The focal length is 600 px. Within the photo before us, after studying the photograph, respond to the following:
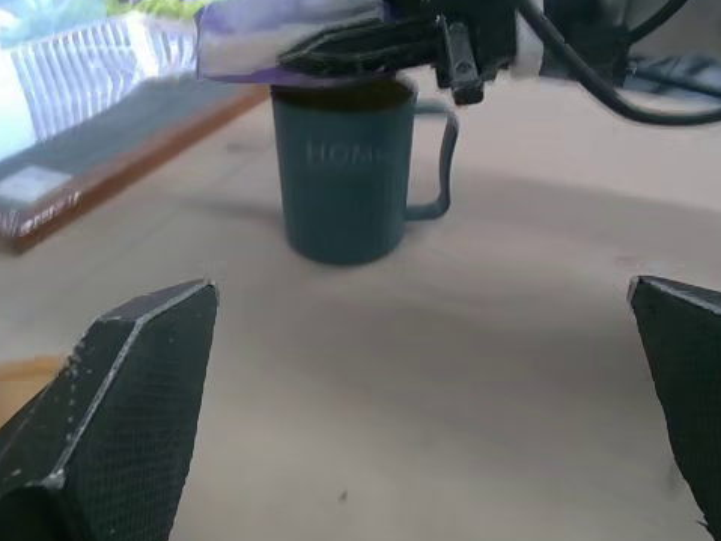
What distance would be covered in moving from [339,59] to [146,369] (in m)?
0.209

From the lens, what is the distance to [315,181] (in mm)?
308

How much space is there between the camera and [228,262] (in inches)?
13.71

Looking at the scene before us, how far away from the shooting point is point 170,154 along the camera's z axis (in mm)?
469

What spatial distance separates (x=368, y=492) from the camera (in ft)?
0.721

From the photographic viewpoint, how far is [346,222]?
0.322m

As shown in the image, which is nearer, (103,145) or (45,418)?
(45,418)

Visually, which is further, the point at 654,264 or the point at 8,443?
the point at 654,264

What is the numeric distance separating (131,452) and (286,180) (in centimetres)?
26.6

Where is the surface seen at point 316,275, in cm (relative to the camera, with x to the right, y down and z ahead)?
(-2.4, 0.2, 33.5)

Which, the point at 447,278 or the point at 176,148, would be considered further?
the point at 176,148

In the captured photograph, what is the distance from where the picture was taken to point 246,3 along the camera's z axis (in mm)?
272

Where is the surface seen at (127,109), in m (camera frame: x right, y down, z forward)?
(-0.209, -0.145, 0.531)

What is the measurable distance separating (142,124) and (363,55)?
0.311 m

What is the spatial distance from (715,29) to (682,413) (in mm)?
213

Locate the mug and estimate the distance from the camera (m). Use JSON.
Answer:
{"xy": [342, 178], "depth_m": 0.304}

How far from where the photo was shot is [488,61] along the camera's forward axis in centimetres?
24.2

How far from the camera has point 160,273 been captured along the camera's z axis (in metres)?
0.343
